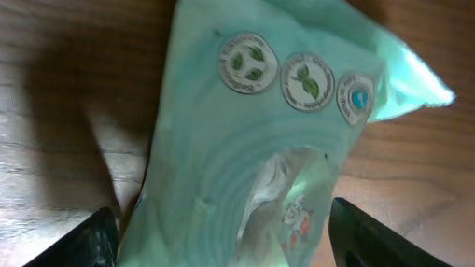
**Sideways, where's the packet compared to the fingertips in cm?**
right: 1.8

